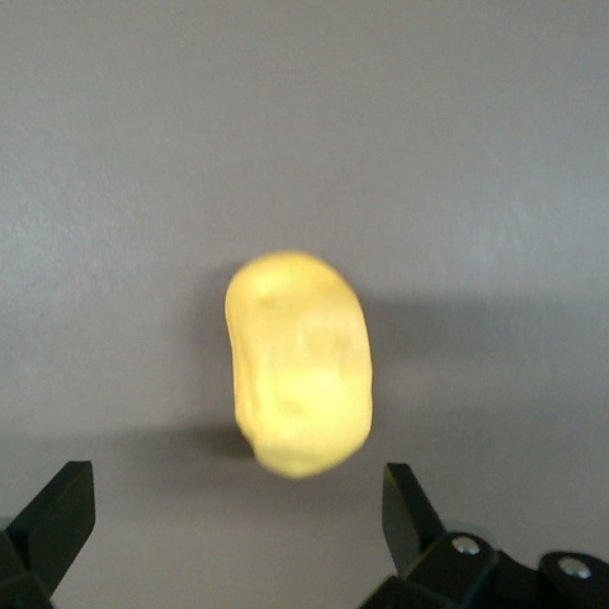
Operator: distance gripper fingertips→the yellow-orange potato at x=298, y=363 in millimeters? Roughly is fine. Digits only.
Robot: 51
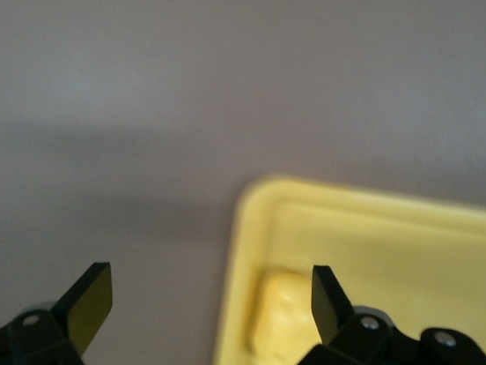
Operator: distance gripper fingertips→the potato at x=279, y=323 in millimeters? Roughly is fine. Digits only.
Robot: 147
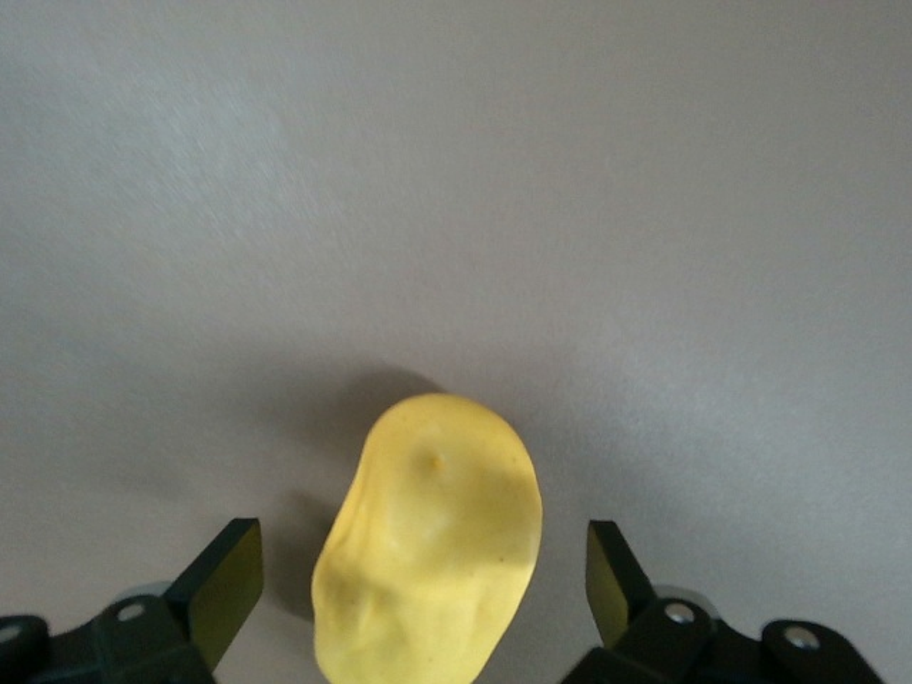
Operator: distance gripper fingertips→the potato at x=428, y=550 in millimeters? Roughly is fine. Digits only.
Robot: 25
